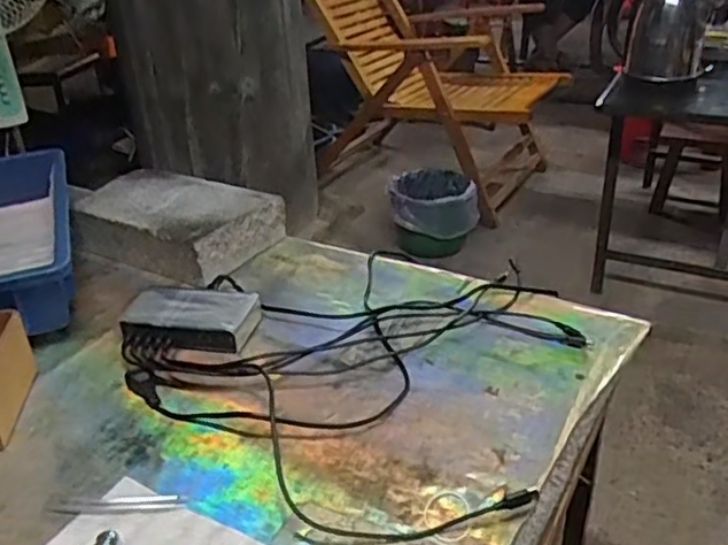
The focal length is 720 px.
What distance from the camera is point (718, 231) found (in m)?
1.782

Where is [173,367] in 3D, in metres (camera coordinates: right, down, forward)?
(-0.170, 0.085, 0.643)

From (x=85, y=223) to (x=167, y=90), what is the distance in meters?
0.802

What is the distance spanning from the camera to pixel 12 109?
1.301 m

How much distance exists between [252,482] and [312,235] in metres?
1.365

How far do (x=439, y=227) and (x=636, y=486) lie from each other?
0.810 m

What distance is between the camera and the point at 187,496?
1.778 feet

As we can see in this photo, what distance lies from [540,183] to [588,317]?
4.686 feet

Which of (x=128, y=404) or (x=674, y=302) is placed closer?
(x=128, y=404)

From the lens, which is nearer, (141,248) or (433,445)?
(433,445)

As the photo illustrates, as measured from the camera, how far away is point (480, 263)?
6.230 feet

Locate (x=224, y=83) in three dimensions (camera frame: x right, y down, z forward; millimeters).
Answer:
(-309, -419, 1589)

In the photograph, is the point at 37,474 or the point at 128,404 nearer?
the point at 37,474

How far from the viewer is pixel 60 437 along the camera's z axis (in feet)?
1.982

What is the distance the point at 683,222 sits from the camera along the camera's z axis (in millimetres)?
1880

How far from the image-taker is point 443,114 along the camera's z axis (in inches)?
74.96

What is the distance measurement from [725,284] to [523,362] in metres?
1.099

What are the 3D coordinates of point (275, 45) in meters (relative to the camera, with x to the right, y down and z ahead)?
(-0.199, -0.508, 1.607)

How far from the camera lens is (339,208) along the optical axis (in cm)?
211.6

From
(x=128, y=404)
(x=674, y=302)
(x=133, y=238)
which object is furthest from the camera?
(x=674, y=302)

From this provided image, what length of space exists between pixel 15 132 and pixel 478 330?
1021 millimetres

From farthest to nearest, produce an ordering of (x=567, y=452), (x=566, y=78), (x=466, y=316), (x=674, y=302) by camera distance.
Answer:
(x=566, y=78) → (x=674, y=302) → (x=466, y=316) → (x=567, y=452)

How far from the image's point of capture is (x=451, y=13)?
2.122 m
